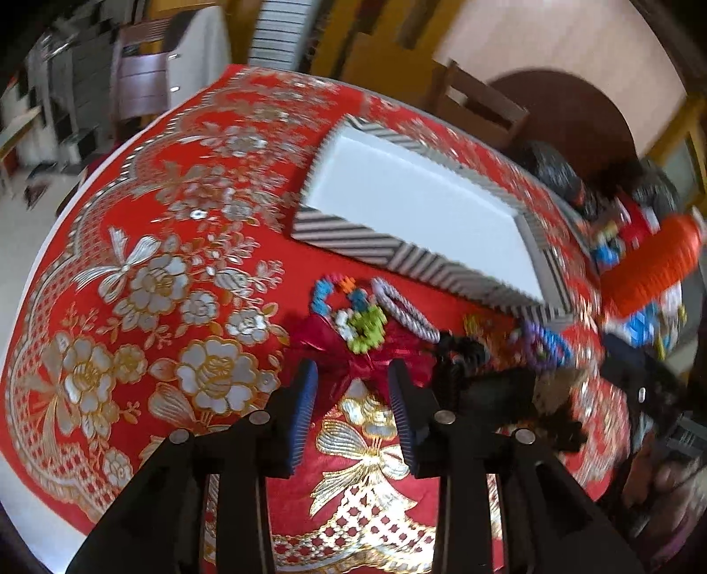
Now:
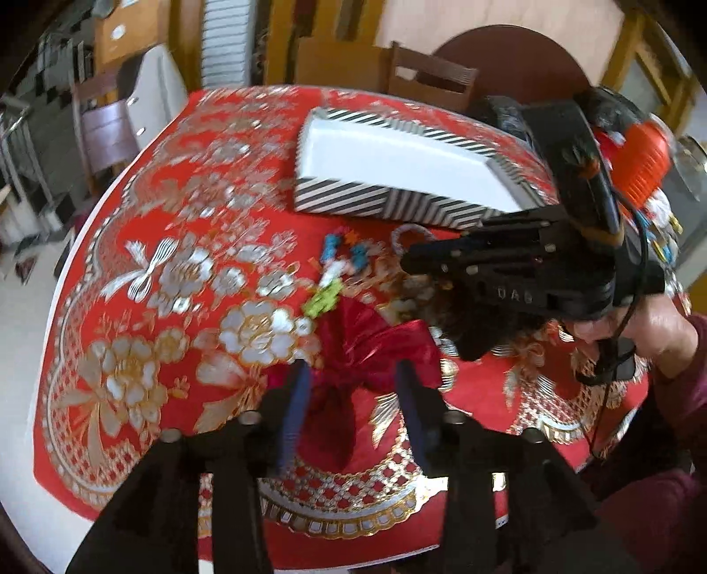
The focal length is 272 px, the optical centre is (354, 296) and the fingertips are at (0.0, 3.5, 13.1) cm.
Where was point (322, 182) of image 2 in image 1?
[326, 217]
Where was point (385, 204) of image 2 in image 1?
[392, 256]
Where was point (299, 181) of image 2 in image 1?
[301, 209]
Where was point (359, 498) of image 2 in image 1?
[284, 556]
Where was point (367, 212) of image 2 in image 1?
[371, 259]
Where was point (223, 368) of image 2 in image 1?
[175, 405]
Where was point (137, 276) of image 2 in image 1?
[111, 272]
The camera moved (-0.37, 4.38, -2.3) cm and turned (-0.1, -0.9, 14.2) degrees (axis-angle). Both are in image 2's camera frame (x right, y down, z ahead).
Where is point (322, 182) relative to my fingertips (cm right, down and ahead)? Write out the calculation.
In image 1: (326, 217)
Lens distortion: too large to triangulate
Depth ≈ 20.9 cm
Right of the camera ≈ -2.6 cm
Down from the camera ≈ -9.4 cm
Offset = (right, down, depth) − fingertips = (-2.6, -9.4, 20.9) − (0.0, 3.5, 13.1) = (-2.6, -12.9, 7.8) cm
Between the fingers? no
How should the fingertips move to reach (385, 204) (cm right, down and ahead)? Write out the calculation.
In image 1: (392, 256)
Lens distortion: too large to triangulate
Depth ≈ 23.1 cm
Right of the camera ≈ 2.7 cm
Down from the camera ≈ -8.2 cm
Offset = (right, down, depth) − fingertips = (2.7, -8.2, 23.1) − (0.0, 3.5, 13.1) = (2.7, -11.7, 10.0) cm
Between the fingers? no
